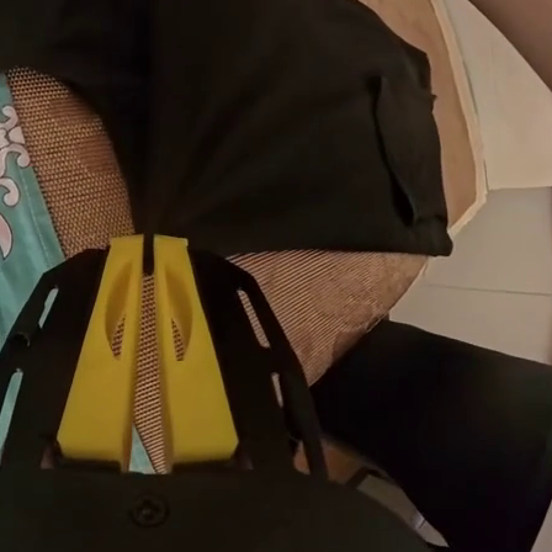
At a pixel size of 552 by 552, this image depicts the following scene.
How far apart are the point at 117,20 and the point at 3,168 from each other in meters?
0.15

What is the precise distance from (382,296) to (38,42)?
1.591 feet

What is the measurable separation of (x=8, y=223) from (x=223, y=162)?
176 millimetres

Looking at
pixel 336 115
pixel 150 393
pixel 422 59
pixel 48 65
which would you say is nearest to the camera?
pixel 48 65

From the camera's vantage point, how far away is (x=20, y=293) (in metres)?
0.17

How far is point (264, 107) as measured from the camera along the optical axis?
31.4 cm

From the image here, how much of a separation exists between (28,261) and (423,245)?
57.5cm

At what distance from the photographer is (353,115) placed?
17.44 inches

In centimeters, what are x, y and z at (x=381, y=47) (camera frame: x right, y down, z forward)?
(20.3, -36.7, 51.4)

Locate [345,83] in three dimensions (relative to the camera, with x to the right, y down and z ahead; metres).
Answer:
(0.107, -0.249, 0.431)

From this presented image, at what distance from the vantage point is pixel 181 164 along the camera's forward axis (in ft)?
0.82

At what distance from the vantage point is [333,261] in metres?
0.40

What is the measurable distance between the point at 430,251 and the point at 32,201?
614 millimetres

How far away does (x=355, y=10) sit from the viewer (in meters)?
0.47

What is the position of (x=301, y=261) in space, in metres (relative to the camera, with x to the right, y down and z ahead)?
(0.026, -0.014, 0.362)

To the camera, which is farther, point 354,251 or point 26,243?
point 354,251

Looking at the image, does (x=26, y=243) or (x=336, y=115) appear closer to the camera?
(x=26, y=243)

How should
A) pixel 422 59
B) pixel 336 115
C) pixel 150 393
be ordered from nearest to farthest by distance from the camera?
pixel 150 393
pixel 336 115
pixel 422 59

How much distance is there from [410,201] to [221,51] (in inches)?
15.19

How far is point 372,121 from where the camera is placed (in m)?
0.48

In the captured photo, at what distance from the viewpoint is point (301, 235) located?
1.163 ft

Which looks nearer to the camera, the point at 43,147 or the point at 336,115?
the point at 43,147

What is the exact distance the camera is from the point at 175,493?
0.05 metres
